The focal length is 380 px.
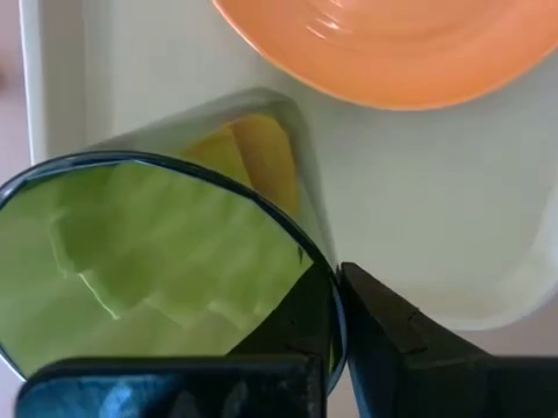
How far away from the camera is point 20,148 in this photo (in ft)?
0.863

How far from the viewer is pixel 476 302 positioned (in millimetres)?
295

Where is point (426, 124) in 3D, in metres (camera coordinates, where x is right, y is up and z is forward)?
(0.102, 0.058, 0.256)

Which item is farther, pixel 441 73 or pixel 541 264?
pixel 541 264

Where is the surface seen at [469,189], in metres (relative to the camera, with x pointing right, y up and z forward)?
(0.142, 0.014, 0.273)

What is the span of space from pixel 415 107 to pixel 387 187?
7.0cm

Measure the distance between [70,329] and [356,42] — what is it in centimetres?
20.6

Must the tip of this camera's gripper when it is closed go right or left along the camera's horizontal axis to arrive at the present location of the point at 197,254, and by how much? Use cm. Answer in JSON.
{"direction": "left", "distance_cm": 4.5}

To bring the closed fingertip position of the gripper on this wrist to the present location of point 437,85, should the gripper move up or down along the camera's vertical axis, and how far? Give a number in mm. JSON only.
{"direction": "up", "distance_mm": 94}

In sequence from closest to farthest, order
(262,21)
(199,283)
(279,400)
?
(279,400) → (199,283) → (262,21)

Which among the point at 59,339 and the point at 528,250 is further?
the point at 528,250

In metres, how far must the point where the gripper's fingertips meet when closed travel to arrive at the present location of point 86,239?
0.076

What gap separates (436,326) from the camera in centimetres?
6.6

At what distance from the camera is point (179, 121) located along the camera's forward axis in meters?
0.245

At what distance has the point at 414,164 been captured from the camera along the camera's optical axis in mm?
265

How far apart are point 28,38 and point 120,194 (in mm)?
169

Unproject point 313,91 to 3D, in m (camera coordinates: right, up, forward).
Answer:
(0.023, 0.076, 0.244)

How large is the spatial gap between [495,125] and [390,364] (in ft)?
0.835

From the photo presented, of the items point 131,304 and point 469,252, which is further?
point 469,252

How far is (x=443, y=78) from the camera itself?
219 mm

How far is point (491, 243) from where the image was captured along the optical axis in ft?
0.941

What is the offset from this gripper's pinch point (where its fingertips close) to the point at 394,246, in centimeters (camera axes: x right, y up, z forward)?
(7.2, -0.9, 17.6)

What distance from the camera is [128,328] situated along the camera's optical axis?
0.399 ft

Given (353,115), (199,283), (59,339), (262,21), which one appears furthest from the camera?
(353,115)

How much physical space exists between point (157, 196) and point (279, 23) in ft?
0.455

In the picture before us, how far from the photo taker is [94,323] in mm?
118

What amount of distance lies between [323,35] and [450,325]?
239 millimetres
